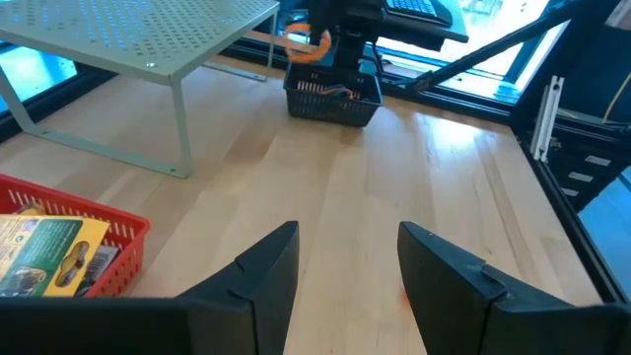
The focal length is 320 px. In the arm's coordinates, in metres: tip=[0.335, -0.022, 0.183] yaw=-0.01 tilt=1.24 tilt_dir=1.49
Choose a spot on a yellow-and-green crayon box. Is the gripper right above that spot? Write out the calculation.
Yellow-and-green crayon box: at (44, 253)
Going straight down, the gripper lands: below the image
Offset right in the image ≈ -0.180 m
Offset up in the image ≈ 0.066 m
Image right, in the arm's axes = (cos(yaw), sin(yaw)) = (cos(-0.01), sin(-0.01)) = (1.000, -0.010)
Image up, in the arm's axes = (-sin(yaw), cos(yaw)) = (0.010, 1.000)
Move = offset right · image right + offset up · image up = -0.180 · (1.000, -0.010) + 0.066 · (0.010, 1.000) = (-0.179, 0.068) m
Goal = tip + move = (0.335, -0.022) + (-0.179, 0.068) = (0.156, 0.046) m
Distance to move = √((-0.179)² + 0.068²) = 0.191 m
Lined up (within 0.02 m)? 0.191 ≥ 0.02, so no
